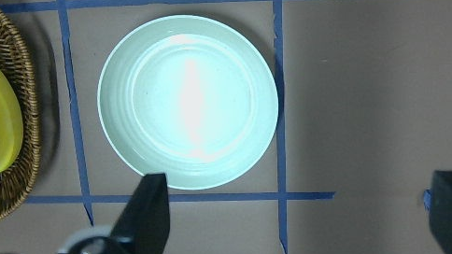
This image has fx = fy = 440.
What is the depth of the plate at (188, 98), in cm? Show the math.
Actual size ≈ 19.9 cm
Opposite edges: (103, 66), (272, 136)
Size in pixels = √((272 - 103)² + (136 - 66)²) = 183 px
Depth = focal length × actual size / size in pixels = 440 × 19.9 / 183 = 47.8 cm
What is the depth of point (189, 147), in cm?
50.7
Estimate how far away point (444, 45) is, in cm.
47.6
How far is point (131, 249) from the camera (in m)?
0.11
